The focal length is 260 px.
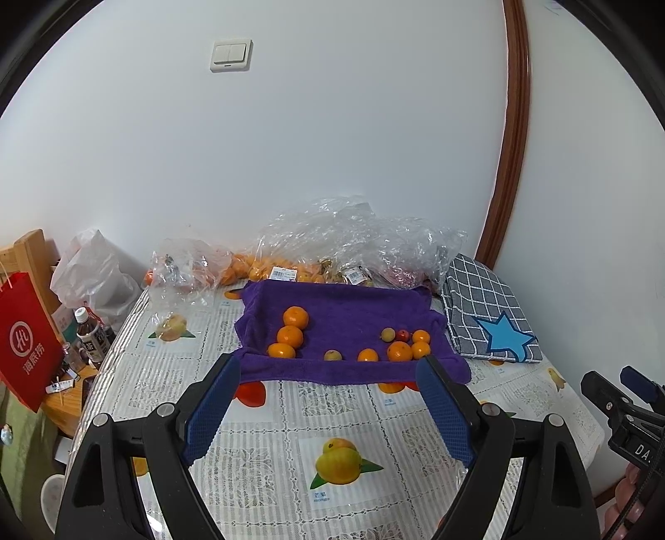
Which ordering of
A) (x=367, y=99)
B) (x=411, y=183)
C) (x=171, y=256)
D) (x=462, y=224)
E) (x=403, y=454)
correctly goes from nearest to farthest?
1. (x=403, y=454)
2. (x=171, y=256)
3. (x=367, y=99)
4. (x=411, y=183)
5. (x=462, y=224)

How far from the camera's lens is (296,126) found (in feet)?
1.605

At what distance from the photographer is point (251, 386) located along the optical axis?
0.324 metres

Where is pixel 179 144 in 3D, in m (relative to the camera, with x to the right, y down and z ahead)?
(-0.344, -0.330, 0.447)

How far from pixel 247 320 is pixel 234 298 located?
120 mm

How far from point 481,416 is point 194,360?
0.381m

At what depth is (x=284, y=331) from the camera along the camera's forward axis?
0.386 m

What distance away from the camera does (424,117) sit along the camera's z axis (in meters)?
0.516

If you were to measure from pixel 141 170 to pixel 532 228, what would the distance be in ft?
3.504

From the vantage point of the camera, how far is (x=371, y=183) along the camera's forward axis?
59.4 centimetres

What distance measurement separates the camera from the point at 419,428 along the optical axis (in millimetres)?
292

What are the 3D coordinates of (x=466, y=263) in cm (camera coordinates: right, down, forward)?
(36.7, -6.5, 60.6)

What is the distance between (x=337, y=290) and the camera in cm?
51.4

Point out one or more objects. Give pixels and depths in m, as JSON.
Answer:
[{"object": "rumpled purple towel", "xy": [354, 308], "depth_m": 0.509}]

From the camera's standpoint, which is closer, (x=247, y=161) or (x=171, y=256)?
(x=171, y=256)

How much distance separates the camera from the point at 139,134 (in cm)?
40.2

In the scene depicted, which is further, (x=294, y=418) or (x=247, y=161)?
(x=247, y=161)

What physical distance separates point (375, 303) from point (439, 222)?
360mm
